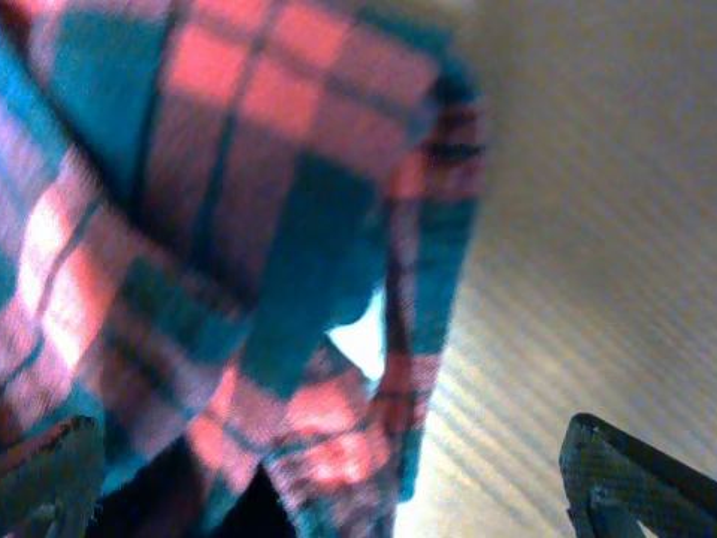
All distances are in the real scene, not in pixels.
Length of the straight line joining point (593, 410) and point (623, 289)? Just about 4.0 centimetres.
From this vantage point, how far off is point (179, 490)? 10.7 centimetres from the camera.
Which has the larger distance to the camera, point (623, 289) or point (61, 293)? Point (623, 289) is farther.
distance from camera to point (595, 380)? The depth is 15.6 centimetres.
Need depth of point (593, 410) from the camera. Close to 15.8 centimetres.
